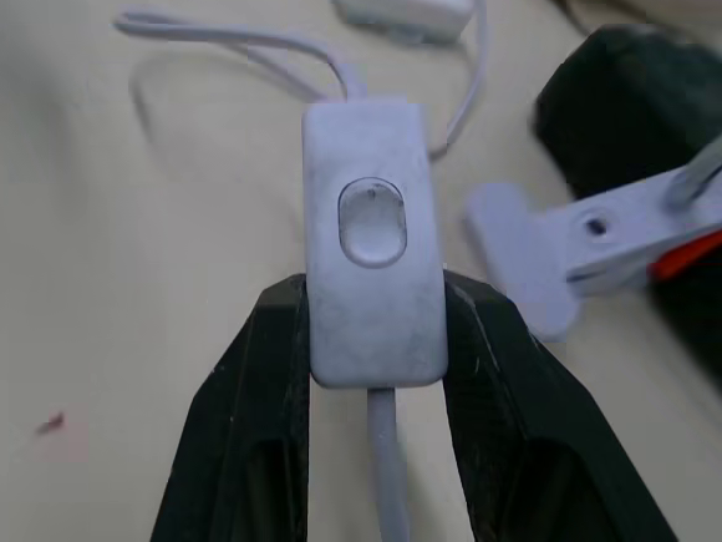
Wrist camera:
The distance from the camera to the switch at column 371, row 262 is 8.5 cm.
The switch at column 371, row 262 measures 1.2 cm across.
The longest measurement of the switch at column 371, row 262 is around 1.6 cm.
